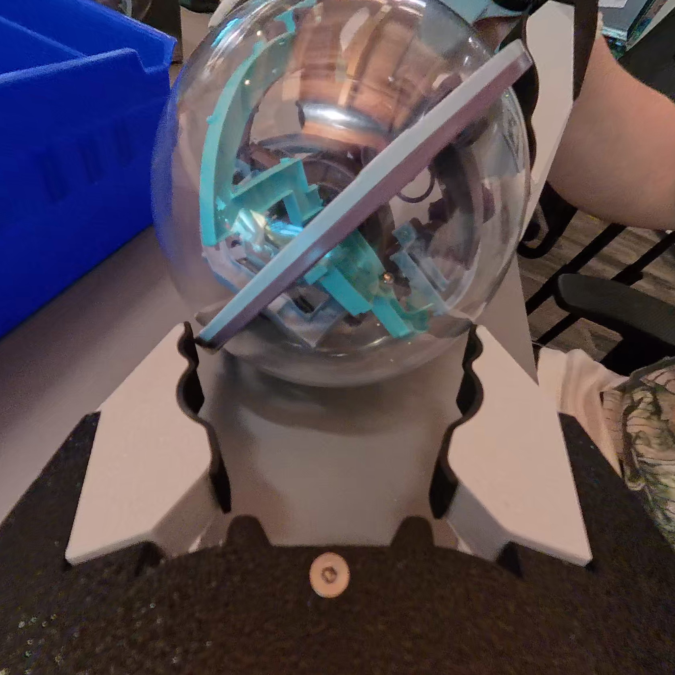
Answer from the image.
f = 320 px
Can you tell me whether the small steel ball seen at (385, 276) or the blue plastic bin seen at (28, 153) is closer to the camera? Answer in a sentence.
Checking the small steel ball seen at (385, 276) against the blue plastic bin seen at (28, 153), the one with less depth is the small steel ball.

Estimate the distance between the camera and the spot at (119, 26). Answer in a sentence.
Measured from the camera, the spot at (119, 26) is 18.0 centimeters away.

Depth estimate for the black chair seen at (636, 321), please. Answer in a sentence.
In this image, the depth of the black chair seen at (636, 321) is roughly 42.2 centimeters.

What depth would a depth sensor at the camera report for the spot at (392, 89)? Answer in a sentence.
The spot at (392, 89) lies at roughly 9.3 centimeters from the camera.

Is the spot at (302, 173) or the spot at (337, 436) the nearer one? Answer in a sentence.
In this photo, of the spot at (302, 173) and the spot at (337, 436), the one closer to the camera is the spot at (302, 173).

